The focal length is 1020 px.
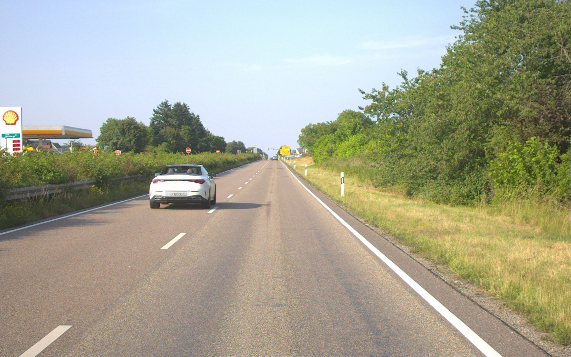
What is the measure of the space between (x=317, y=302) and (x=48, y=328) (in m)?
3.04

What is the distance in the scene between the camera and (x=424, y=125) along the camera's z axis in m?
45.1

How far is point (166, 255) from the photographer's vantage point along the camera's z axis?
1621 centimetres

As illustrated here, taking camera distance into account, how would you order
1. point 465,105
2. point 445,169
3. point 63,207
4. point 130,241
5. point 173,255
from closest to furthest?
point 173,255 → point 130,241 → point 63,207 → point 465,105 → point 445,169

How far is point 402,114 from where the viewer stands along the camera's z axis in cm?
4866

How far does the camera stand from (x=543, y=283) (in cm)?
1286

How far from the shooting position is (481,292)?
12369 mm

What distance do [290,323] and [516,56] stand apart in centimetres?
3918

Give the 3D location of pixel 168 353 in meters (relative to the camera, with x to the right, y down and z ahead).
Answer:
(-0.91, 1.39, 8.01)

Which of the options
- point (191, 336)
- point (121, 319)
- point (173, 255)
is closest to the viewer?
point (191, 336)

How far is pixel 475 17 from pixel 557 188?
16658 mm

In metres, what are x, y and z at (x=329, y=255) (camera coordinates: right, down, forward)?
(0.75, 1.29, 16.57)

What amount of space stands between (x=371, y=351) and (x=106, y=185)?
1203 inches

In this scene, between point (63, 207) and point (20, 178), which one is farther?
point (63, 207)

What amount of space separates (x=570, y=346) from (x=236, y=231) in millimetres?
13801

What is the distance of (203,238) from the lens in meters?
19.7

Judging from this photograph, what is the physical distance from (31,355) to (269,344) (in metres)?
1.92

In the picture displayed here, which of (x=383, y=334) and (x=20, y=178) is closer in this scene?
(x=383, y=334)

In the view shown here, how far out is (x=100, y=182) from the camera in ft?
122

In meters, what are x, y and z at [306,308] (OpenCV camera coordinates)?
(0.24, 1.37, 10.48)

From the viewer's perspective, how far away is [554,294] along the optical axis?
11.2 metres

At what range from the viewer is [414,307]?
1074 centimetres

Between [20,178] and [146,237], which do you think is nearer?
[146,237]
